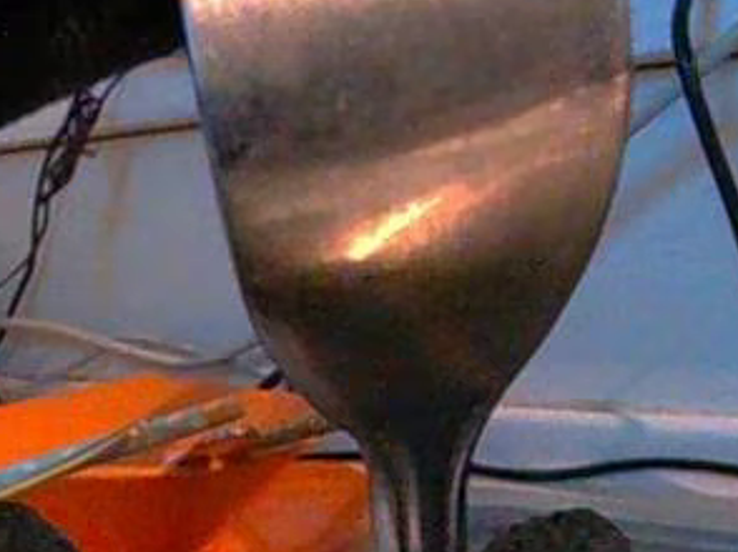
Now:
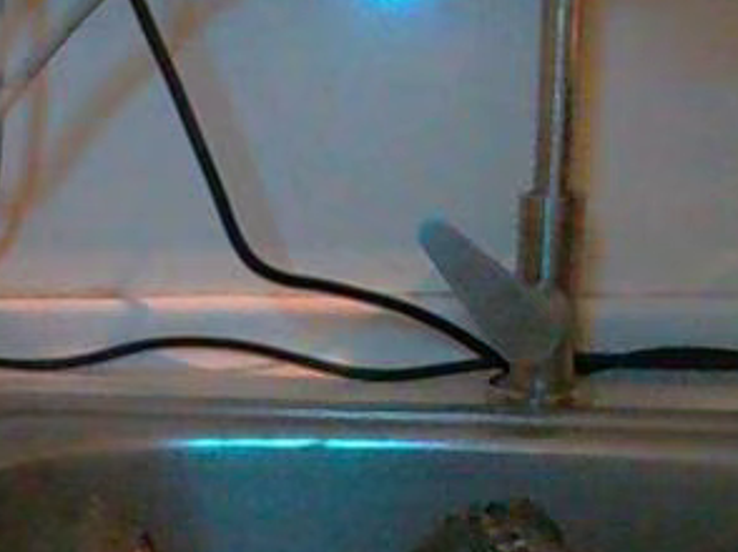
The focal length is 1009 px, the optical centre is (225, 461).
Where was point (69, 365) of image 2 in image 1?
[557, 478]
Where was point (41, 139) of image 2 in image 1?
hidden
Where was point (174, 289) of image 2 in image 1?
[679, 408]
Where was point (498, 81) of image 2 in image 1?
out of view
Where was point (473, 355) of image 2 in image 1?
out of view
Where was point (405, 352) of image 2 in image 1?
out of view
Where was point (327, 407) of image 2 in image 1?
out of view
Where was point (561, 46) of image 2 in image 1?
out of view
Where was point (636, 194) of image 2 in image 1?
out of view
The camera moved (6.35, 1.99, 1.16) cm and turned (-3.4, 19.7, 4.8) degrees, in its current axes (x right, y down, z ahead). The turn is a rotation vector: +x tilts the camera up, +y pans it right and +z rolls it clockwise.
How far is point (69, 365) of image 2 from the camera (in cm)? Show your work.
Same point in image 1: (557, 478)
Lens distortion: small
With the camera's turn undone = (557, 478) rotated by (3.4, -19.7, -4.8) degrees = (197, 406)
Shift in x = 197 − 69 = 128 px
Pixels from centre = 197 − 225 = -28 px
Depth = (focal length × move right − pixels from centre × move ahead) / shift = (1009 × 6.35 − (-28) × 1.16) / 128 = (6407.15 − (-32.48)) / 128 = 6439.63 / 128 = 50.3 cm
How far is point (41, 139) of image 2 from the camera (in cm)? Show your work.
Same point in image 1: hidden, so can't triangulate
Depth by eye ≈ 49.0 cm
